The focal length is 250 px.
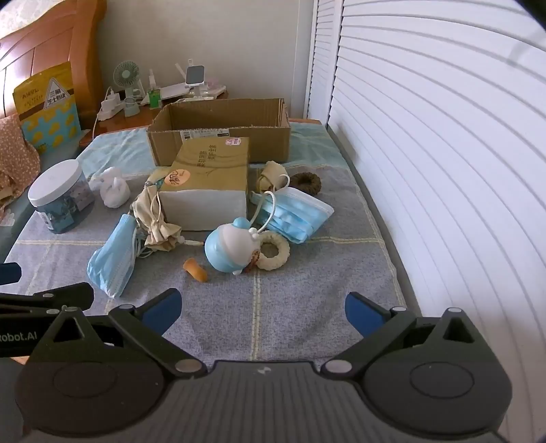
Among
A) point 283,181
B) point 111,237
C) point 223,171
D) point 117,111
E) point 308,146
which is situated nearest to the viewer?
point 111,237

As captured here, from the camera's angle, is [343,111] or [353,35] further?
[343,111]

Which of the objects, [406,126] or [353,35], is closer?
[406,126]

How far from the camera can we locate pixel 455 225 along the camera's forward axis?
0.18m

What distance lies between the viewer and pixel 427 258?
22.4 cm

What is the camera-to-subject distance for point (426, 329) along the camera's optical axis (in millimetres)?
72

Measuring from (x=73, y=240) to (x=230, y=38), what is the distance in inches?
36.95

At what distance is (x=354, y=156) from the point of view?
42.1 centimetres

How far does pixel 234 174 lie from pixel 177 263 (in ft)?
0.37

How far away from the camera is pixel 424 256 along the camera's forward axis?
23.1 centimetres

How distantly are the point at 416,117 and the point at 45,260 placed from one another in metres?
0.50

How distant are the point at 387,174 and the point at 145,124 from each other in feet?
2.33

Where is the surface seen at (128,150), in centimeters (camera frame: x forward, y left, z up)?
(44.6, 27.6, 17.2)

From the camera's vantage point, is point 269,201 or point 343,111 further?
point 343,111

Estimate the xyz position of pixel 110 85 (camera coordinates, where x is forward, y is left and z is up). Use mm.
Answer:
(835, 685, 669)

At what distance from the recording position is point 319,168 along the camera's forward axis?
38.2cm

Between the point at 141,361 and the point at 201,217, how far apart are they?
9.19 inches

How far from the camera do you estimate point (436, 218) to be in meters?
0.21

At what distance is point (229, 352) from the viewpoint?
0.639 ft

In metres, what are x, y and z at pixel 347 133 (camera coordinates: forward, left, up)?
(0.449, -0.162, 0.197)

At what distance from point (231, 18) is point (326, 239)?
97.0cm

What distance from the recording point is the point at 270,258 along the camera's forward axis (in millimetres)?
253

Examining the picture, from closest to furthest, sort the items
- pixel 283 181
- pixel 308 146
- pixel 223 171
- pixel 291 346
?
1. pixel 291 346
2. pixel 223 171
3. pixel 283 181
4. pixel 308 146
